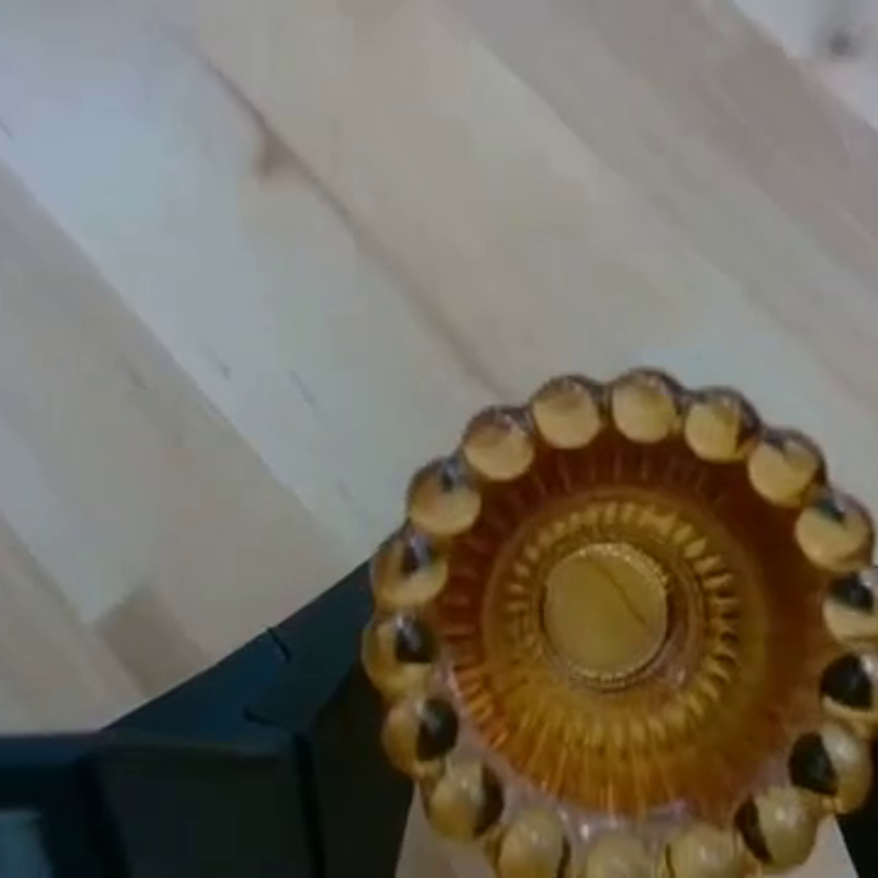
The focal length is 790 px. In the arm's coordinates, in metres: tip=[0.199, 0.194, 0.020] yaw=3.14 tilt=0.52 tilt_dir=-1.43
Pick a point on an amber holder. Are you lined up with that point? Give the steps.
Amber holder: at (637, 620)
Where the gripper would land: (622, 575)
Error right in the image ≈ 0.001 m
Error up in the image ≈ -0.004 m
Image right, in the arm's axes = (cos(yaw), sin(yaw)) = (cos(3.14), sin(3.14)) = (-1.000, 0.002)
Image up, in the arm's axes = (-sin(yaw), cos(yaw)) = (-0.002, -1.000)
Move = error right × image right + error up × image up = 0.001 × (-1.000, 0.002) + (-0.004) × (-0.002, -1.000) = (-0.001, 0.004) m
Target = tip + move = (0.199, 0.194) + (-0.001, 0.004) = (0.198, 0.198) m
Length of the move = √((-0.001)² + 0.004²) = 0.004 m
Lined up (within 0.02 m)? 0.004 < 0.02, so yes
